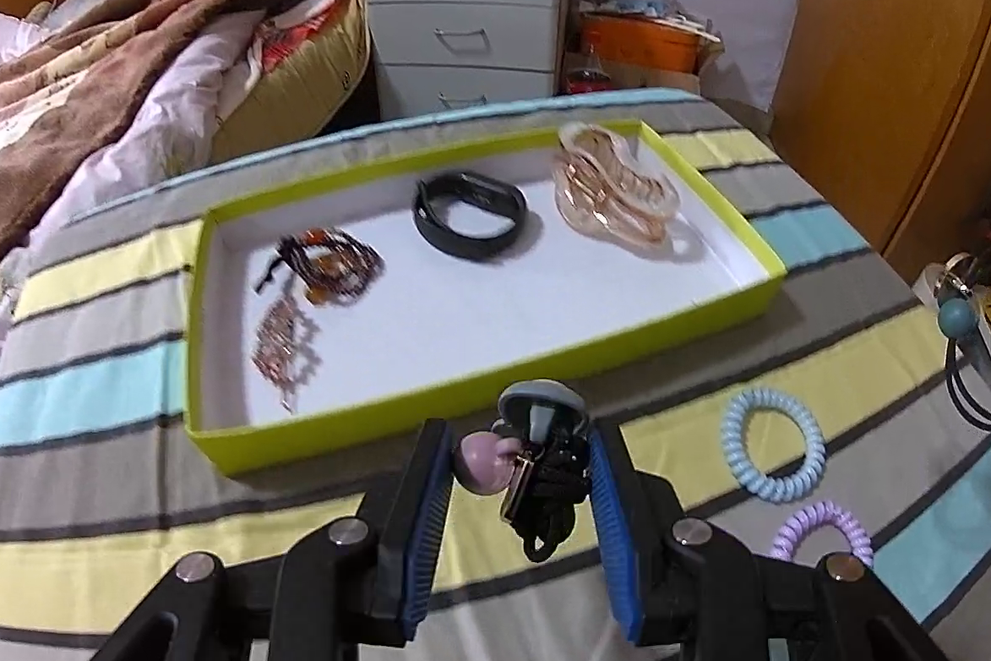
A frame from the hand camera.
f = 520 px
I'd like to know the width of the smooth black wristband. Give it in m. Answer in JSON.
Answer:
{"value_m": 0.06}
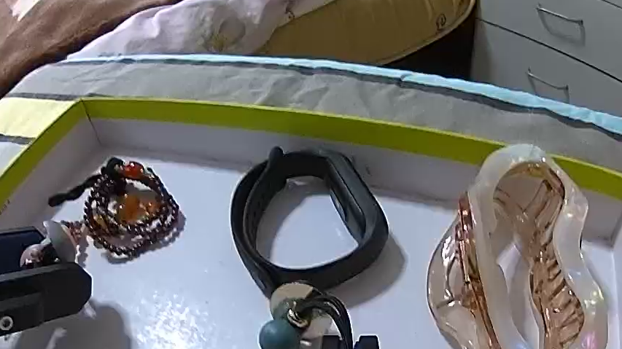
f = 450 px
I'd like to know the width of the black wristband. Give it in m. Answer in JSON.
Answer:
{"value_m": 0.05}
